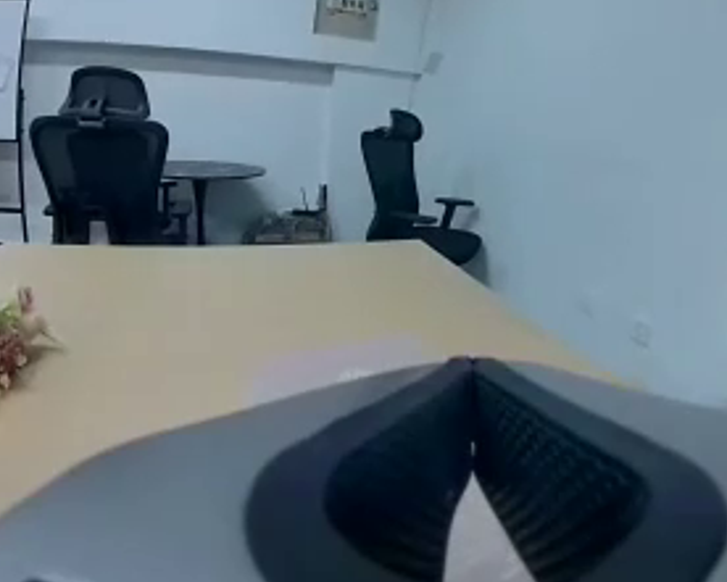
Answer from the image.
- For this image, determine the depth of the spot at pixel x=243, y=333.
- 59.5 cm
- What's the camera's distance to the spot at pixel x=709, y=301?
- 97.6 cm
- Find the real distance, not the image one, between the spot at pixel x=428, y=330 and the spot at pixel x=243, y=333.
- 26.6 cm
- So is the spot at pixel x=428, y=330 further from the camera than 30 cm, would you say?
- yes
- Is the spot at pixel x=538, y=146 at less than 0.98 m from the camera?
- no
